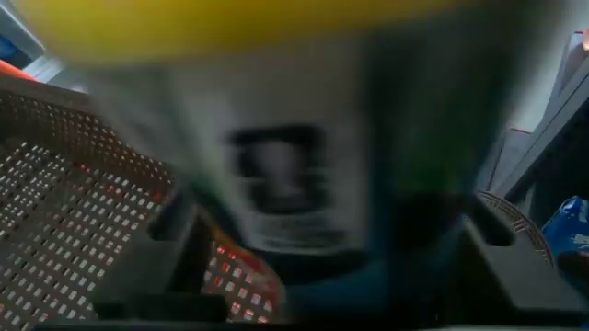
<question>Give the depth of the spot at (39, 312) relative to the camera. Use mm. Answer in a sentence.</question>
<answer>Along the camera's viewing axis, the spot at (39, 312) is 231 mm out.</answer>
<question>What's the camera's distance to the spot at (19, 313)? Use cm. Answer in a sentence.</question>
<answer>The spot at (19, 313) appears at a camera distance of 23.2 cm.</answer>
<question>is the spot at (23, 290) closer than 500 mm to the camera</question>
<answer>Yes.</answer>
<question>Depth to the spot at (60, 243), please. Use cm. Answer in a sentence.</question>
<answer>Along the camera's viewing axis, the spot at (60, 243) is 26.3 cm out.</answer>
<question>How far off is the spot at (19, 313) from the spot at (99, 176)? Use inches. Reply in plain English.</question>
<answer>Straight-line distance, the spot at (99, 176) to the spot at (19, 313): 5.0 in.</answer>
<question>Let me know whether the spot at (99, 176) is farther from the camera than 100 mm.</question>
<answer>Yes.</answer>
